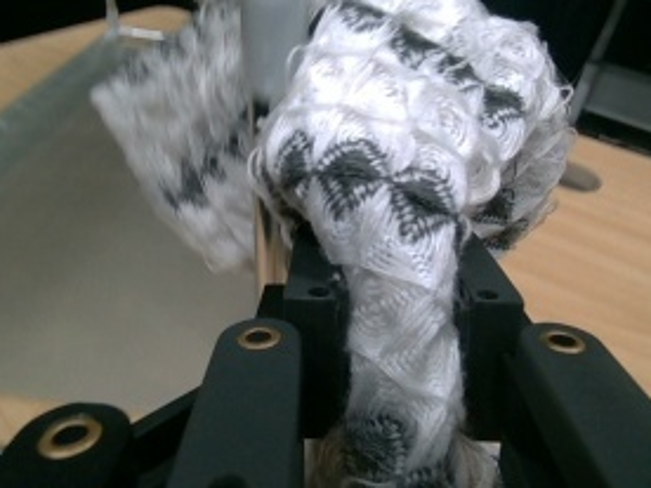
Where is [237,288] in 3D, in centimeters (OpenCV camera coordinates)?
(-4.9, 2.5, 28.8)

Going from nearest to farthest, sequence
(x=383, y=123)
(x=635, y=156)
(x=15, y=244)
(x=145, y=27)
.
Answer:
(x=383, y=123)
(x=15, y=244)
(x=635, y=156)
(x=145, y=27)

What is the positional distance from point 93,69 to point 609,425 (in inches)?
21.58

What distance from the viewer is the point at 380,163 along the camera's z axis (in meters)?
0.081

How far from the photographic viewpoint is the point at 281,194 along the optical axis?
9.0 cm

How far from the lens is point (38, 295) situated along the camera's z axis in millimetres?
272

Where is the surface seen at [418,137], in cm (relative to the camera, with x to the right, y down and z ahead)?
(1.5, -1.7, 8.3)

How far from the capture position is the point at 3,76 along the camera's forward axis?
475 mm

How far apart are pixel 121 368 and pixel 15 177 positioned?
0.626ft

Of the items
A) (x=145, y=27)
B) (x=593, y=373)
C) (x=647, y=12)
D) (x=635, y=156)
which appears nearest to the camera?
(x=593, y=373)

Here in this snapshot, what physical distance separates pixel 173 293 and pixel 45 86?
0.300 m

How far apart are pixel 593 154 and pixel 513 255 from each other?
0.191 m

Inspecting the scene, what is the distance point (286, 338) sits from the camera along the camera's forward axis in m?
0.072

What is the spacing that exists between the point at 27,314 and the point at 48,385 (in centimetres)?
4.9

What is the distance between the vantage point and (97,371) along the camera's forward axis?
0.781ft

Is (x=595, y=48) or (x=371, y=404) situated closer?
(x=371, y=404)

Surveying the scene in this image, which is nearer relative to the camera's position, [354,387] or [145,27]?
[354,387]

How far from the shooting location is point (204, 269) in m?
0.297

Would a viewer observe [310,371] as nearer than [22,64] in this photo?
Yes

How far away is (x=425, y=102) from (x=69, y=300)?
243mm

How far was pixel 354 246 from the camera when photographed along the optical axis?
0.082 meters

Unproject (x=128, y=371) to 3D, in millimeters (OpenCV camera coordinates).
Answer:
(-91, 59, 239)

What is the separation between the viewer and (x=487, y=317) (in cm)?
7.7
